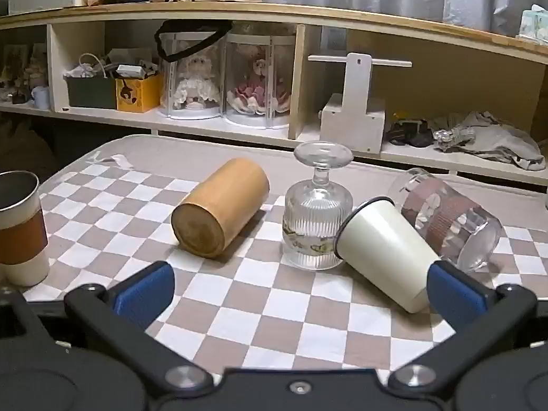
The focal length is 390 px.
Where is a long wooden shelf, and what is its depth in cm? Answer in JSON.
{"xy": [296, 76], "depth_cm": 80.4}
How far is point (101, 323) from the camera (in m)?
0.068
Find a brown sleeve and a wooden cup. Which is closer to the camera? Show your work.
Brown sleeve: pixel (19, 242), depth: about 30.5 cm
Wooden cup: pixel (219, 207), depth: about 40.5 cm
Comparison: 30.5 < 40.5
Closer: brown sleeve
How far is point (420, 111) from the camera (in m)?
1.021
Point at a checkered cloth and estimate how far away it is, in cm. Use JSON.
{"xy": [253, 307], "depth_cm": 35.8}
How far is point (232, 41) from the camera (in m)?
0.884
